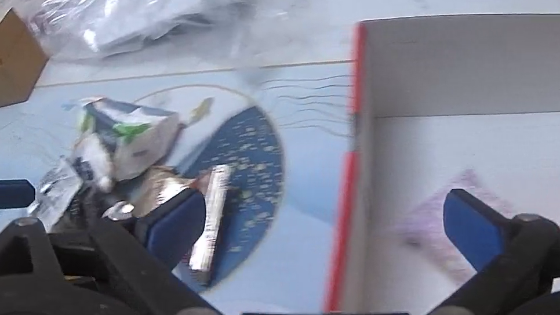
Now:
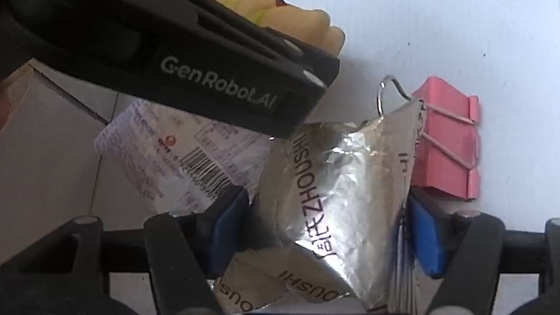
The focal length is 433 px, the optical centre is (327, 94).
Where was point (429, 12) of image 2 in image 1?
out of view
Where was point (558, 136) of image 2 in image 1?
out of view
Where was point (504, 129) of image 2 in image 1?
out of view
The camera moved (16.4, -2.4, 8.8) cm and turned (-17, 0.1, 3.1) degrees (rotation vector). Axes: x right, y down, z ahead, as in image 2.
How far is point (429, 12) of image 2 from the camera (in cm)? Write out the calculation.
In image 1: out of view, so can't triangulate
Depth by eye ≈ 23.6 cm
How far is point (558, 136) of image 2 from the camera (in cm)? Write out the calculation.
In image 1: out of view, so can't triangulate
Depth by eye ≈ 19.2 cm
